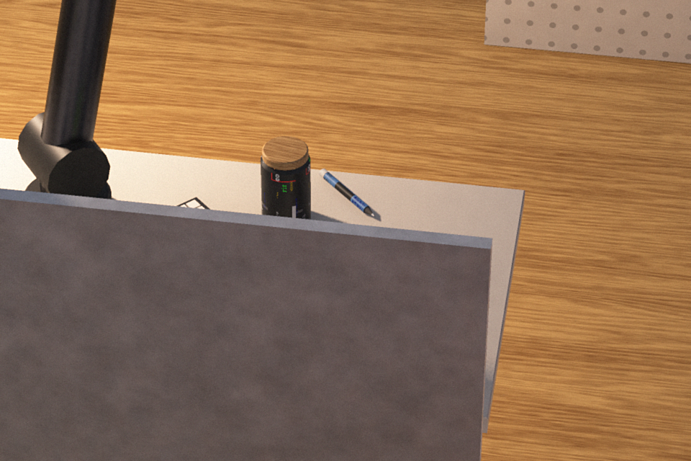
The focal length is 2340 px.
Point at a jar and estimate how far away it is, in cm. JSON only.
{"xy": [286, 178], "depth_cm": 344.7}
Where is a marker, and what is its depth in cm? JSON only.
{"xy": [345, 191], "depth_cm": 357.7}
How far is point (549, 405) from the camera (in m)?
4.213
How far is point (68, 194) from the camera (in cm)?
346.4
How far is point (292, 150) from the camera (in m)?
3.456
